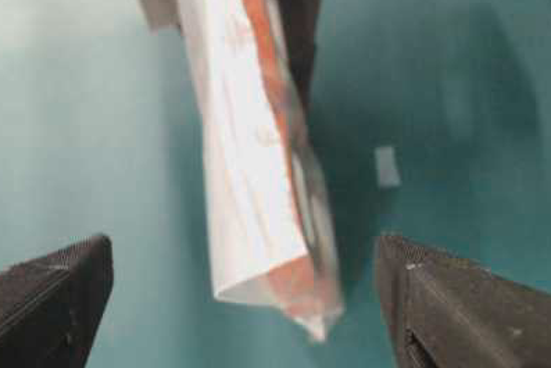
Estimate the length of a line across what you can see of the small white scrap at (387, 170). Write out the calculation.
Real size: about 1.9 cm
Edges: (385, 146), (389, 189)
Apparent size = sqrt((389 - 385)^2 + (189 - 146)^2) = 43 px
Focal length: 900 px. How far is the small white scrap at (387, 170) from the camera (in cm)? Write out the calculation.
Depth = focal length * real size / apparent size = 900 * 1.9 / 43 = 39.8 cm
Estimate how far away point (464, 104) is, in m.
0.39
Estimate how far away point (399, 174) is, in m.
0.39
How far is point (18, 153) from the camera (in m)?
0.42
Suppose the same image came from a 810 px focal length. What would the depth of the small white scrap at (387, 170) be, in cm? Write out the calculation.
Depth = focal length * real size / apparent size = 810 * 1.9 / 43 = 35.8 cm
